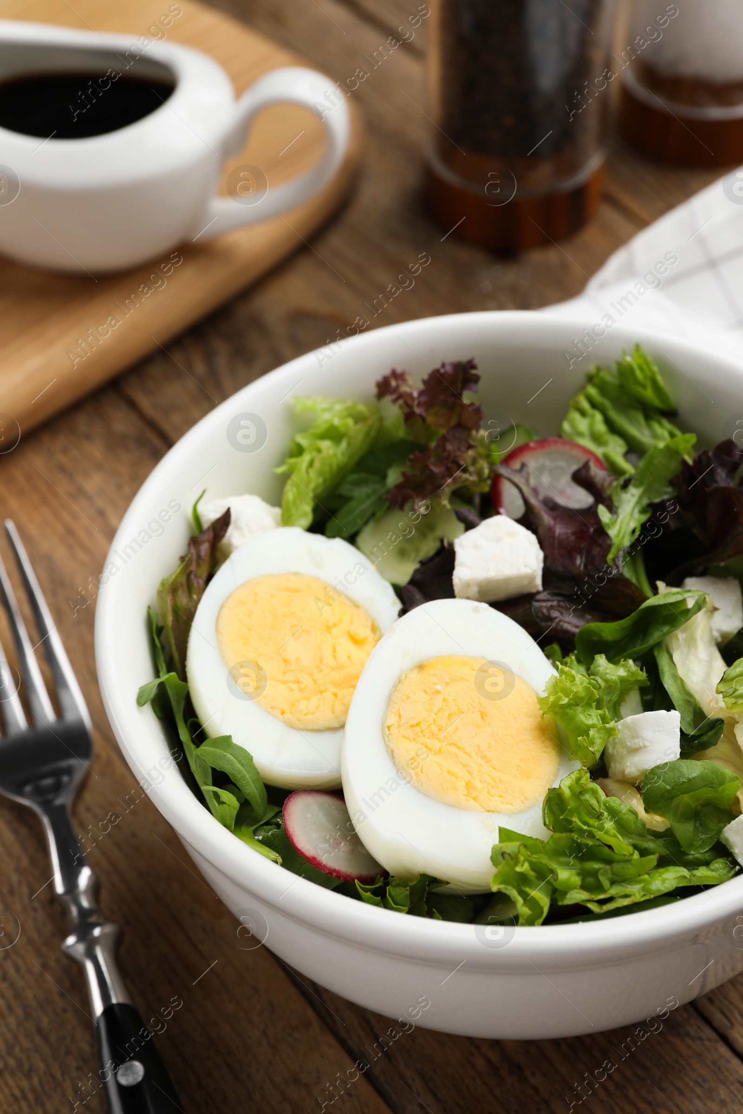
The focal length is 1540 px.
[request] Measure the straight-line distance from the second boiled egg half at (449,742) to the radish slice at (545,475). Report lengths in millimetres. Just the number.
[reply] 71
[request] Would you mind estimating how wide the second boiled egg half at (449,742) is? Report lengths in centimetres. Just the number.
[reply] 4.4
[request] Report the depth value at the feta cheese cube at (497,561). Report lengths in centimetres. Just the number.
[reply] 30.1
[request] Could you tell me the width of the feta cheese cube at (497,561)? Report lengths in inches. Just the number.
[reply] 0.7
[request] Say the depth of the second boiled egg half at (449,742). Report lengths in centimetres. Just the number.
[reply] 28.7
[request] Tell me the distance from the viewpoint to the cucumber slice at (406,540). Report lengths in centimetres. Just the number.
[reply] 33.1
